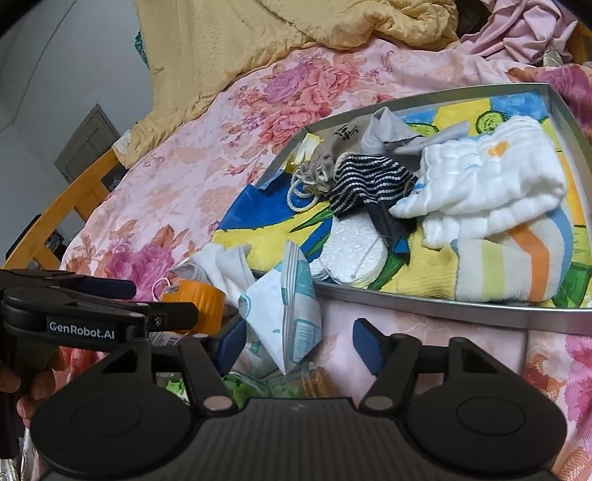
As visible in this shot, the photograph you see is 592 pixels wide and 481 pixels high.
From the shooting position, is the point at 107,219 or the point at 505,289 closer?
the point at 505,289

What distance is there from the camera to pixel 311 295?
0.16 meters

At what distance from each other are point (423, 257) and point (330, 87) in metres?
0.44

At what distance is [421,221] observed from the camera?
171 millimetres

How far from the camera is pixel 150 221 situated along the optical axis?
1.370ft

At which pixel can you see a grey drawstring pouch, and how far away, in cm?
[326, 155], 26.0 cm

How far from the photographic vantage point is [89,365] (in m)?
0.22

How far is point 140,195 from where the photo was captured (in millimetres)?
462

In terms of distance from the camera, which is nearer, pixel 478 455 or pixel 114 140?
pixel 478 455

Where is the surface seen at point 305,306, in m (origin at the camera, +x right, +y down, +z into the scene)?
(0.004, 0.028, 0.154)

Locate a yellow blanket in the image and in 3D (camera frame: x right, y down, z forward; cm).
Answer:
(296,41), at (-0.6, -53.3, 52.2)

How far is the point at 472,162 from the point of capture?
0.445 ft

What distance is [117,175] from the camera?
2.274 ft

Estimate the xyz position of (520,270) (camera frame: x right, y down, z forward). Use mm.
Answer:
(98, 6, 92)

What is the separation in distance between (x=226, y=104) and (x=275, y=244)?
512mm

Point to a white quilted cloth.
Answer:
[492, 178]

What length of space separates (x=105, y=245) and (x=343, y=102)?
1.563ft

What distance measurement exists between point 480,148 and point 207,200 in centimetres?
38.0

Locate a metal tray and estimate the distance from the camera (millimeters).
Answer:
(426, 303), 129 millimeters

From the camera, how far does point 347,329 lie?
0.578ft

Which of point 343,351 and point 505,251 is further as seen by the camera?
point 343,351

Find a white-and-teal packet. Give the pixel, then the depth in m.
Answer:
(289, 315), 0.148 m

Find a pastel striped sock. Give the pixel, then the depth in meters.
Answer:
(511,266), 0.096 meters
